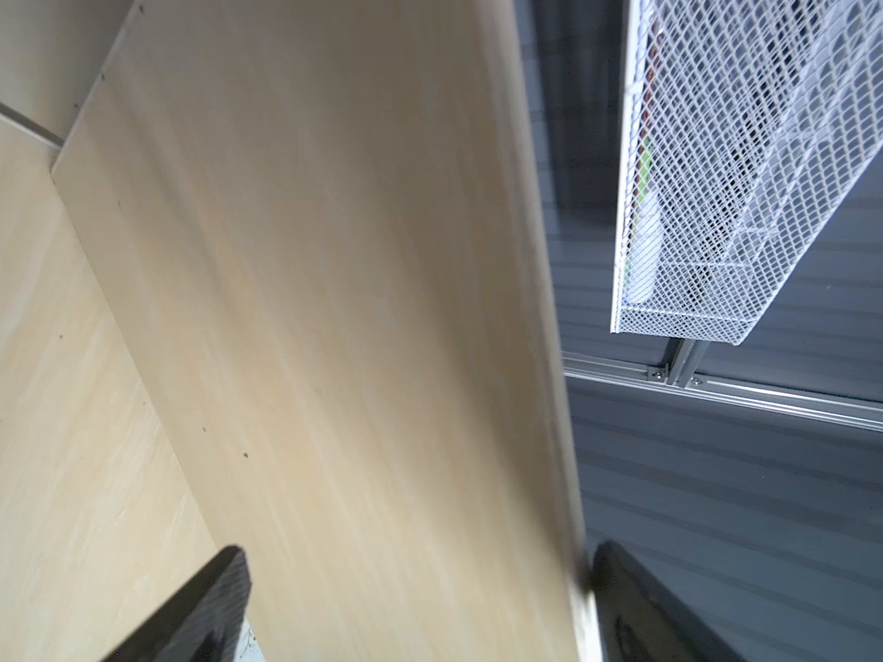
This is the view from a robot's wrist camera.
Q1. L/R offset to the pale wooden board located at (37, 533) from the tips? (in cm)
A1. 24.9 centimeters left

Q2. How should I move, left or right, to get my gripper in line with the pale plywood board located at (26, 51)?
A2. left

Q3. How far away along the pointing direction is the pale plywood board located at (26, 51) from the gripper fingertips? (in cm)
A3. 20.9 centimeters

Q4. Compute the up-down displacement of the pale plywood board located at (26, 51) from the gripper's pointing axis in the end effector's frame. (in cm)
A4. 12.9 centimeters up

